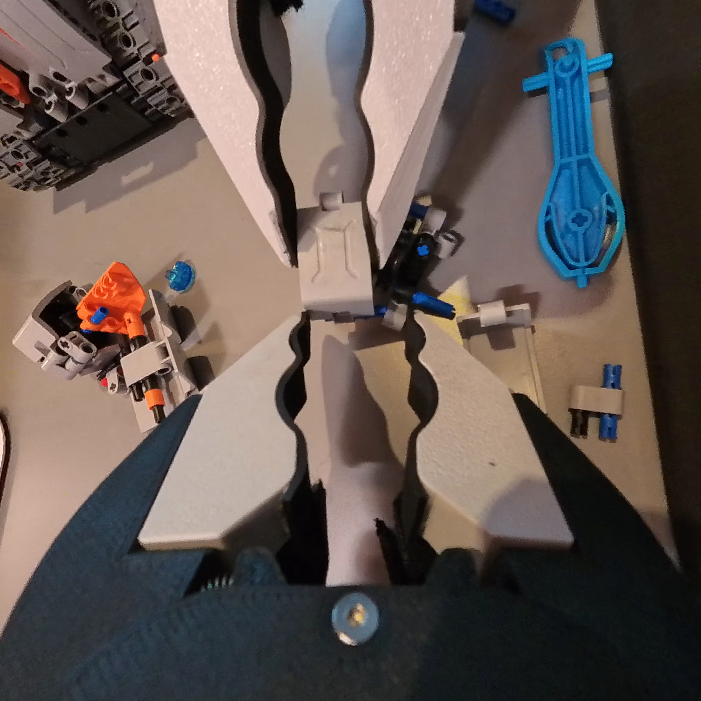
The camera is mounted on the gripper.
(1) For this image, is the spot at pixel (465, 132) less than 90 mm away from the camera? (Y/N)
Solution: N
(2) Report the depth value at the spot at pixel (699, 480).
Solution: Around 103 mm
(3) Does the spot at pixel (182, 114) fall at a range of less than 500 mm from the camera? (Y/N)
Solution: Y
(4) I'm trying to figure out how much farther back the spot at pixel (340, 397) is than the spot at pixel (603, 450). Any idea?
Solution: Around 39 mm
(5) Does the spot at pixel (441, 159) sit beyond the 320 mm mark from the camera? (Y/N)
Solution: N
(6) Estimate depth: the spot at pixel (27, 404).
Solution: Around 242 mm
